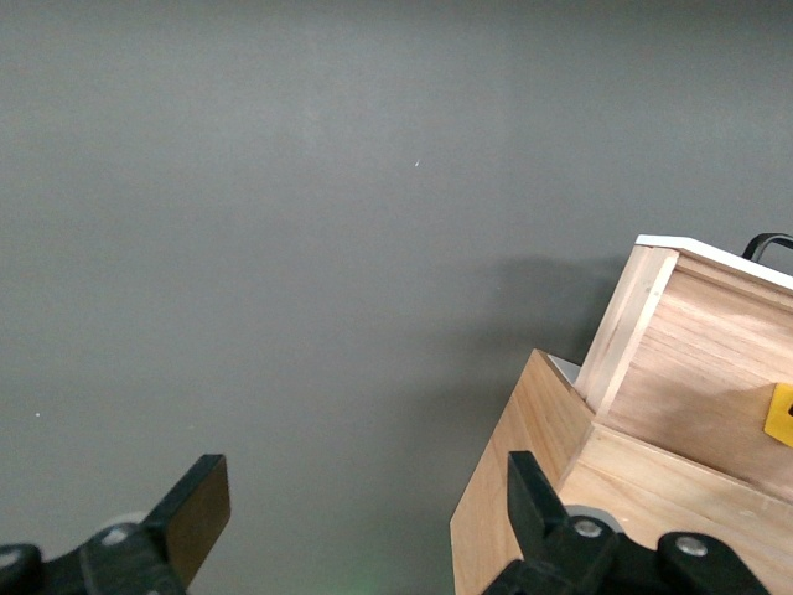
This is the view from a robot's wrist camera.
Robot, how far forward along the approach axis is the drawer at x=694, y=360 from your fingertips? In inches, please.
Roughly 10.6 in.

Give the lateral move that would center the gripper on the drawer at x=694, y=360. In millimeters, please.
Right 277 mm.

